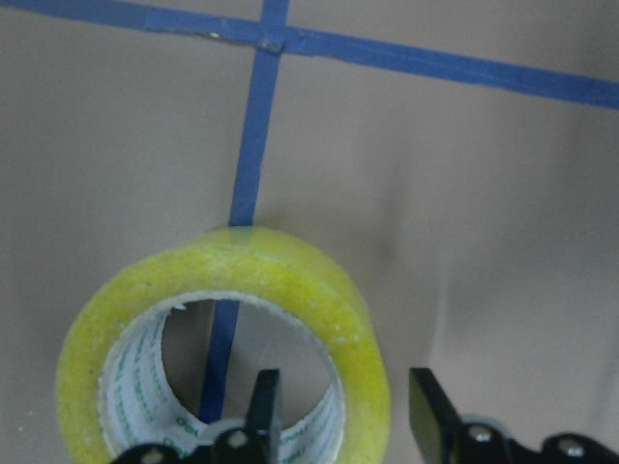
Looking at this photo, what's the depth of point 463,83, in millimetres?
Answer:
174
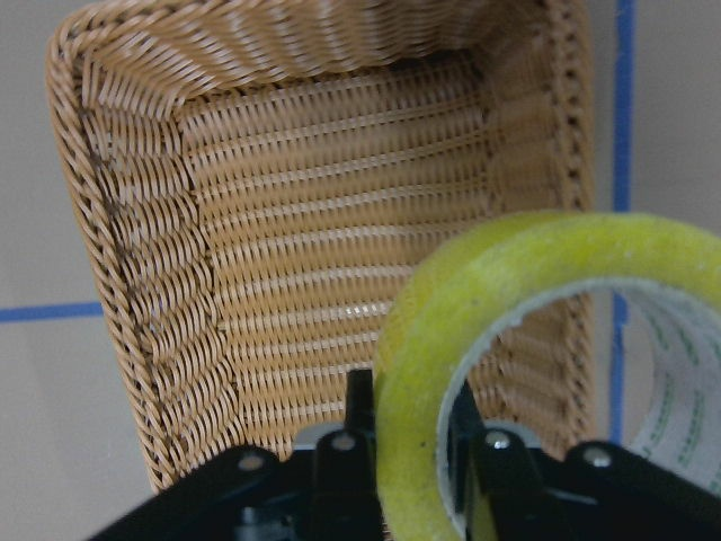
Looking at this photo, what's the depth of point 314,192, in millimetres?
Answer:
317
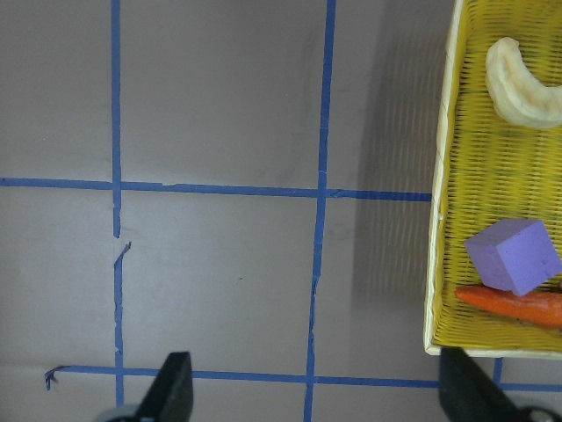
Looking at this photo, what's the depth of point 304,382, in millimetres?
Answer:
516
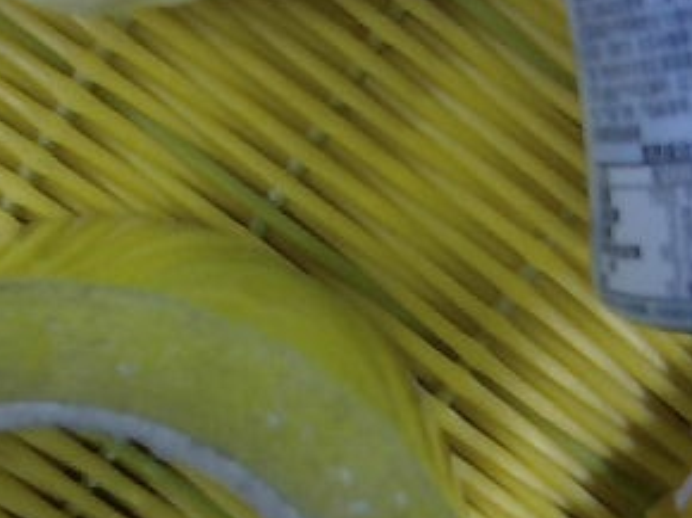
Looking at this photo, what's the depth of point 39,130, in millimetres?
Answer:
166
